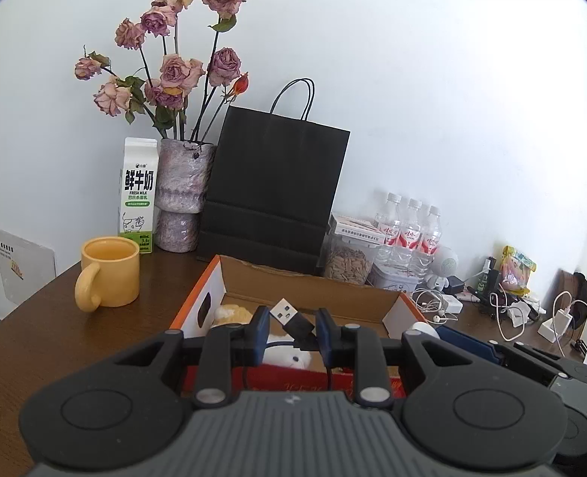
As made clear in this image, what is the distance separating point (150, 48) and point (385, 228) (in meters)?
0.755

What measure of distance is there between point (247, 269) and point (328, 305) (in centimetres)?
15.0

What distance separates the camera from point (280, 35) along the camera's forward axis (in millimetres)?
545

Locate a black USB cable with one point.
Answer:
[295,325]

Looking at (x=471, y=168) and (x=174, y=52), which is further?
(x=471, y=168)

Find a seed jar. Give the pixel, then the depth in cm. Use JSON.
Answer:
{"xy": [348, 264], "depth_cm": 58.2}

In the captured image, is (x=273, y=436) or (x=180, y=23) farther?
(x=180, y=23)

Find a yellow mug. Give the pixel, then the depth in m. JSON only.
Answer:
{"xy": [111, 270], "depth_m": 0.321}

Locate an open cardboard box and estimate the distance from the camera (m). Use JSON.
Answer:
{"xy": [314, 283], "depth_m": 0.454}

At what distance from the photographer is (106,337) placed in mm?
280

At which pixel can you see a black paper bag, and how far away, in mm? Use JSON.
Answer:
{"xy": [276, 189], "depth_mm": 545}

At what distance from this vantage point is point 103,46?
508 millimetres

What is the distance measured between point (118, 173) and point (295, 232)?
489 millimetres

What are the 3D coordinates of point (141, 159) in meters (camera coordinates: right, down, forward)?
(-0.288, -0.150, 0.461)

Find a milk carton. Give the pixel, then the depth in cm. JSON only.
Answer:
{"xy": [139, 197], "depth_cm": 48.3}

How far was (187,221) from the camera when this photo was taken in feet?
1.858

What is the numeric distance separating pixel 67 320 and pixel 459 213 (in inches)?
35.00

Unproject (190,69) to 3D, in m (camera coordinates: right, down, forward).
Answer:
(-0.173, -0.288, 0.391)

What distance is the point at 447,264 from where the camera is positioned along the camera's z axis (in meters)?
0.653

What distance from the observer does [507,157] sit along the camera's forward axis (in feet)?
2.113

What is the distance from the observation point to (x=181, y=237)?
570mm

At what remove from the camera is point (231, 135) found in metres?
0.516

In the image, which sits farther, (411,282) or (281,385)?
(411,282)
